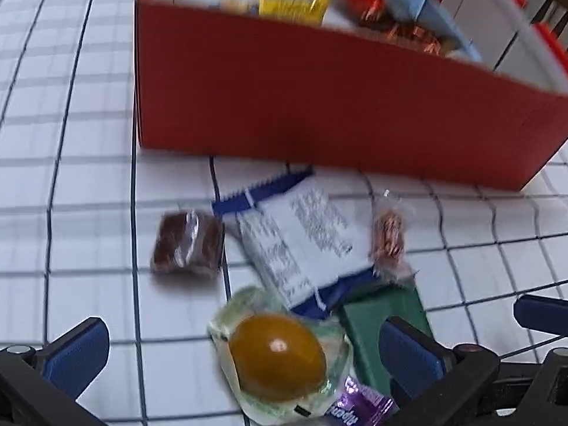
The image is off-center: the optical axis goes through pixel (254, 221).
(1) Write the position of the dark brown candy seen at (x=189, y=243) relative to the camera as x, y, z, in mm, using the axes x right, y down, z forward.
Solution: (-28, 13, 215)
